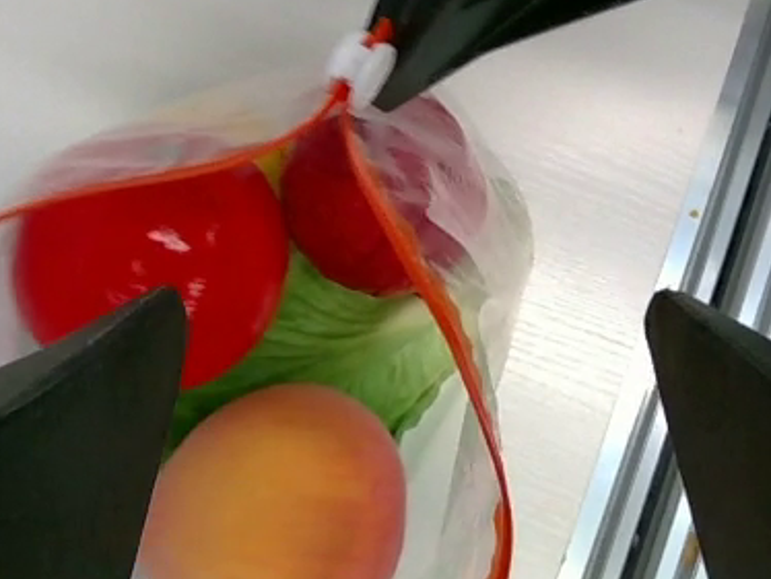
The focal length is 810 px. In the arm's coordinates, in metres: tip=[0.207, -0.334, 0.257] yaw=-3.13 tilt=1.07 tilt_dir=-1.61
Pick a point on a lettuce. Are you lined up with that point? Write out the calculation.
Lettuce: pixel (376, 349)
Spot straight below the gripper: (383, 342)
Offset right in the picture ≈ -0.003 m
Offset up in the picture ≈ -0.002 m
Picture right, in the arm's axes = (cos(yaw), sin(yaw)) = (cos(-3.13), sin(-3.13)) = (-1.000, -0.012)
Picture up, in the arm's axes = (-sin(yaw), cos(yaw)) = (0.012, -1.000)
Move = offset right * picture right + offset up * picture up = -0.003 * (-1.000, -0.012) + (-0.002) * (0.012, -1.000) = (0.003, 0.002) m
Target = tip + move = (0.207, -0.334) + (0.003, 0.002) = (0.210, -0.332) m
Length of the move = sqrt(0.003^2 + 0.002^2) = 0.004 m
Lined up (within 0.02 m)? 0.004 < 0.02, so yes
